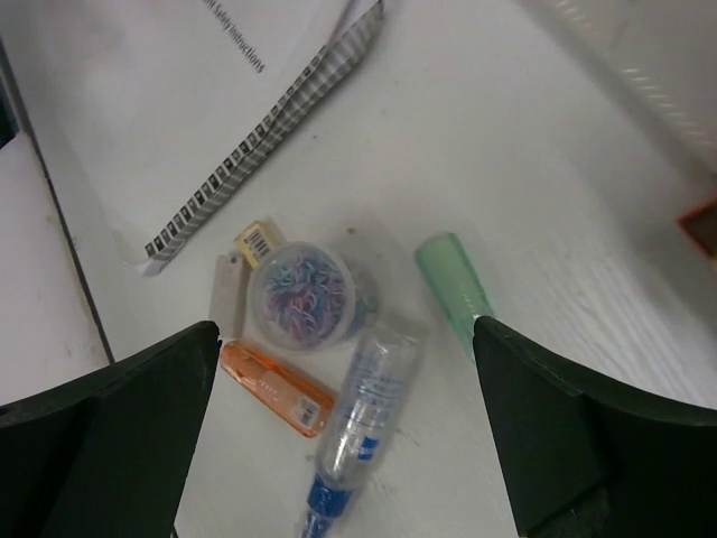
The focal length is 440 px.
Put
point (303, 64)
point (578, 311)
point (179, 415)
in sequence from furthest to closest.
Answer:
1. point (303, 64)
2. point (578, 311)
3. point (179, 415)

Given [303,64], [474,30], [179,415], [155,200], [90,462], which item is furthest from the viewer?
[155,200]

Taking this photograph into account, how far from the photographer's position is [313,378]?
0.279 metres

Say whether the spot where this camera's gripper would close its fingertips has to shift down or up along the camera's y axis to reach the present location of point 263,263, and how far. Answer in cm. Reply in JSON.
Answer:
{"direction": "up", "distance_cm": 2.4}

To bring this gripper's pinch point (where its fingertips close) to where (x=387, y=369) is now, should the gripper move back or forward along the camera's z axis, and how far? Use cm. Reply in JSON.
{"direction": "forward", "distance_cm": 10.1}

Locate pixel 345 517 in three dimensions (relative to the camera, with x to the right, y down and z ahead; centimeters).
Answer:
(-0.9, 14.7, 26.4)

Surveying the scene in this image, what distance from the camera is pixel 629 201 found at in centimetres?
23.3

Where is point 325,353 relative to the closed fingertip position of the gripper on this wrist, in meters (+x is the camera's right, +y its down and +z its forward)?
(-0.017, 0.032, 0.128)

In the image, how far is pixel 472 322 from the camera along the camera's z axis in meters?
0.241

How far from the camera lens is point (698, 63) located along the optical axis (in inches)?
7.26

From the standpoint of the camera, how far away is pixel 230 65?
32.0cm

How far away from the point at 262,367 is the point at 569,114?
235 mm

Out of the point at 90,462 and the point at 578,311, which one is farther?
the point at 578,311

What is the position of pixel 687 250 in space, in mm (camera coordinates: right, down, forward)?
(166, -11, 223)

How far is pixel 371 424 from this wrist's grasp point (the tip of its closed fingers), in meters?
0.117

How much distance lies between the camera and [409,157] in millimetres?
273

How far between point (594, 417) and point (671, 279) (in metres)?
0.193

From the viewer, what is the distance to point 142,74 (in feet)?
1.135

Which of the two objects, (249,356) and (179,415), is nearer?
(179,415)

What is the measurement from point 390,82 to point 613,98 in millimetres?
129

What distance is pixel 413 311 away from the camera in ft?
0.862

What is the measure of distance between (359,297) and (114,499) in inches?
6.15

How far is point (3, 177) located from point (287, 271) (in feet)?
1.044

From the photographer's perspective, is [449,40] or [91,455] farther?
[449,40]

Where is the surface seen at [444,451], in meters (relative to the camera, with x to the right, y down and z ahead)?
(0.047, 0.101, 0.250)

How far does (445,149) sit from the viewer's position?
10.47 inches

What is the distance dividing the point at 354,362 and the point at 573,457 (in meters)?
0.180
